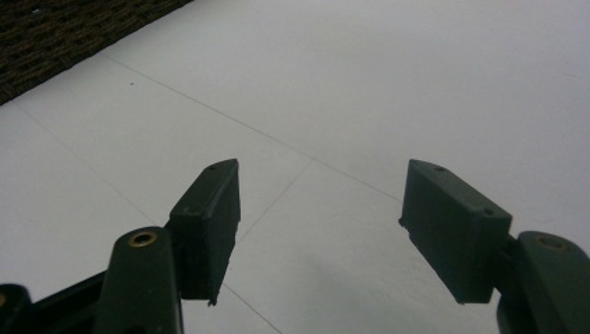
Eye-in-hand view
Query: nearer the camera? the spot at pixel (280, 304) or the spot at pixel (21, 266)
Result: the spot at pixel (280, 304)
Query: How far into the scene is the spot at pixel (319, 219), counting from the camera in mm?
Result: 170 mm
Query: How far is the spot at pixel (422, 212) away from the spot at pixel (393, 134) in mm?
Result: 125 mm
